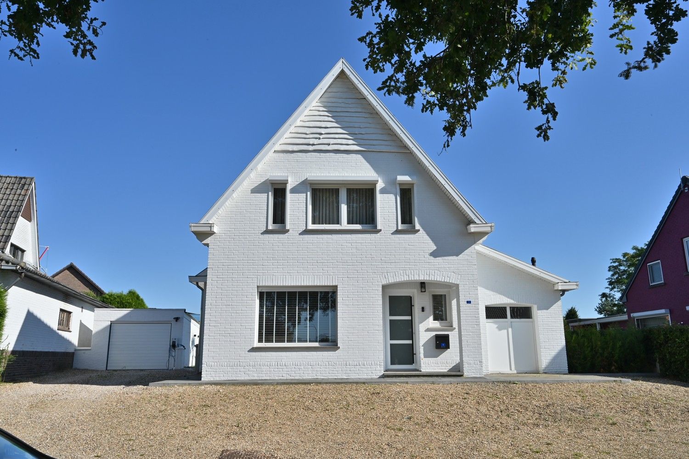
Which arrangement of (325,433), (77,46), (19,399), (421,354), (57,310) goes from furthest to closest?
(57,310)
(421,354)
(19,399)
(325,433)
(77,46)

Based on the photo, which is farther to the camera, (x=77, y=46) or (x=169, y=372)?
(x=169, y=372)

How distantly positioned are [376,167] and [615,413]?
836 cm

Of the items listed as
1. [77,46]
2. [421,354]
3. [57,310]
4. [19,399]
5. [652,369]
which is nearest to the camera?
[77,46]

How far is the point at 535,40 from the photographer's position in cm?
737

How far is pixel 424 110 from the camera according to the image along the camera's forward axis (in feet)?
28.6

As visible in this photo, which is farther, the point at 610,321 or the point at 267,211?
the point at 610,321

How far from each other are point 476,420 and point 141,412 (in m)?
6.51

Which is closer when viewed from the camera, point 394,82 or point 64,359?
point 394,82

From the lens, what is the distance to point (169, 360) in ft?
75.0

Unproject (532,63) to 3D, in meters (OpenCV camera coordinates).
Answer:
(2.65, -2.34, 7.63)

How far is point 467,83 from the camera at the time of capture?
8.16m

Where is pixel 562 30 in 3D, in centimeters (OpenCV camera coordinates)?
(281, -257, 698)

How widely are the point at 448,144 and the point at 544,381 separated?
7.73m

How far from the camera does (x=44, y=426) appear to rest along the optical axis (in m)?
9.90

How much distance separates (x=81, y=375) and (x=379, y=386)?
11.6 m

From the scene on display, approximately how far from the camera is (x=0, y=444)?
3875 mm

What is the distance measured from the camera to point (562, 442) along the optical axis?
8.91m

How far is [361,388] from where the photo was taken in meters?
12.6

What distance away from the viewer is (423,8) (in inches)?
296

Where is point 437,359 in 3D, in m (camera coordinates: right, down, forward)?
(2.55, 3.57, 14.85)

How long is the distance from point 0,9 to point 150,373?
1508 centimetres

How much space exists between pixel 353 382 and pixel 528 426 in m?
4.64
